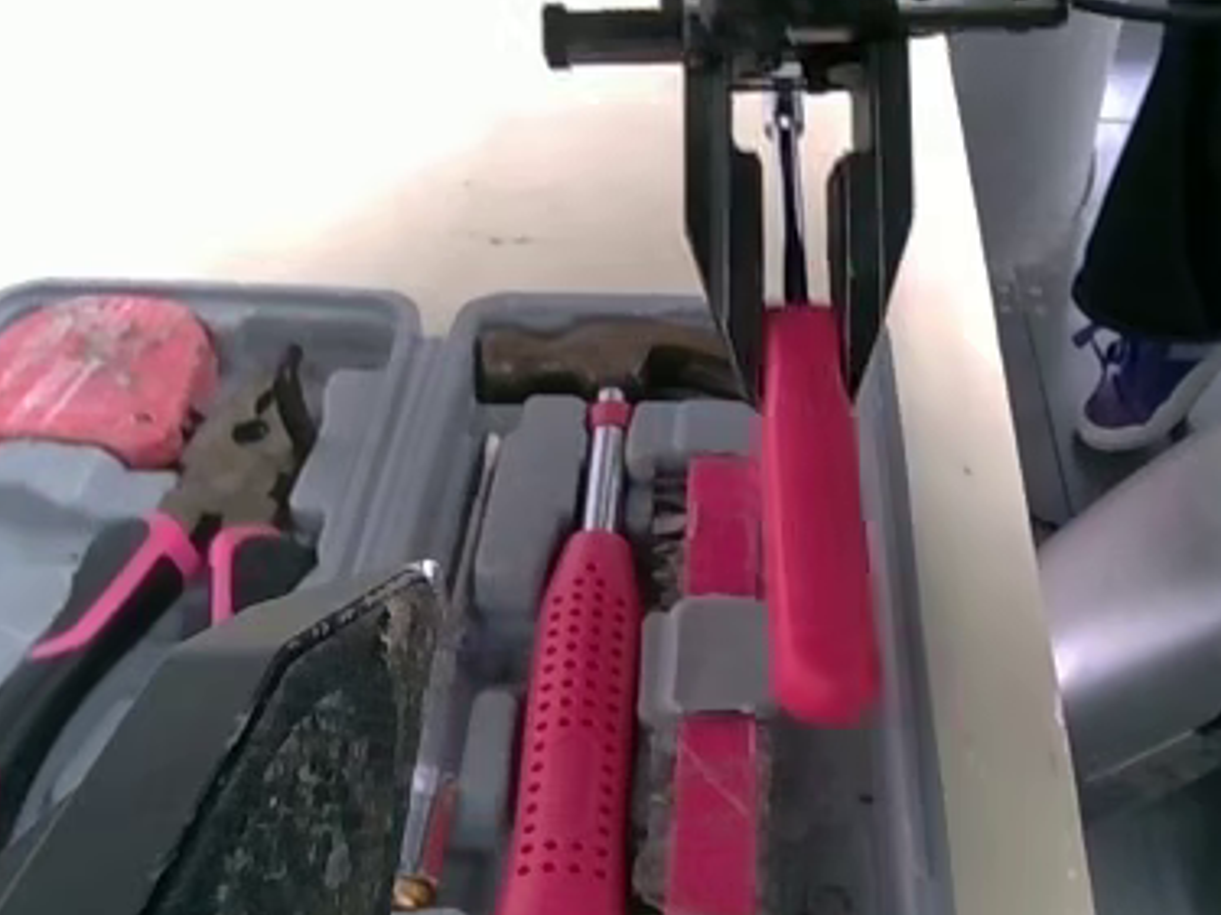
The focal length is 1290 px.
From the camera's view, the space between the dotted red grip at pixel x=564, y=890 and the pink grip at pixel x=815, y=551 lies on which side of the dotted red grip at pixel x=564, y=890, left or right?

Right

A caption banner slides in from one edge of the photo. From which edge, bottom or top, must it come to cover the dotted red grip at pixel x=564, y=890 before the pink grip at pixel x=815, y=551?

Bottom

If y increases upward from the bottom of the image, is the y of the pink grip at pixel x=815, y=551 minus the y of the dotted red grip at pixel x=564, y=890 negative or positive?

Positive

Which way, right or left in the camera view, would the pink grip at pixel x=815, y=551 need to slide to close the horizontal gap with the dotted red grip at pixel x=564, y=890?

Left

